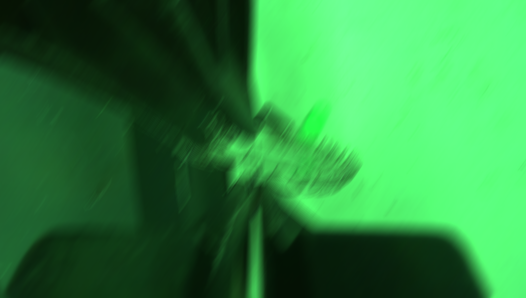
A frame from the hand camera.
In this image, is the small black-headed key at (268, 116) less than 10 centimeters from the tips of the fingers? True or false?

false

